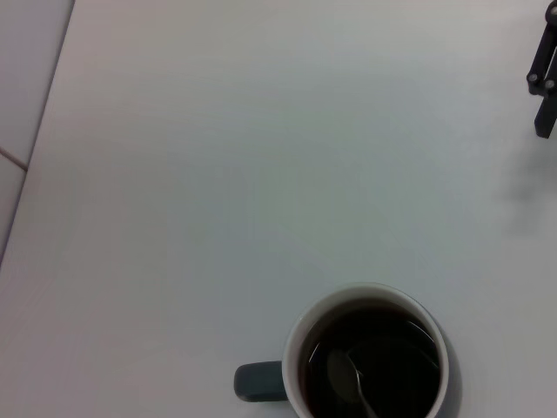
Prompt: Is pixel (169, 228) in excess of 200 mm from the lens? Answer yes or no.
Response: Yes.

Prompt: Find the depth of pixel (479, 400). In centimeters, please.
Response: It's about 31.3 cm away.

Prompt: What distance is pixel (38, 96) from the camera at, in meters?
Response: About 0.523 m.

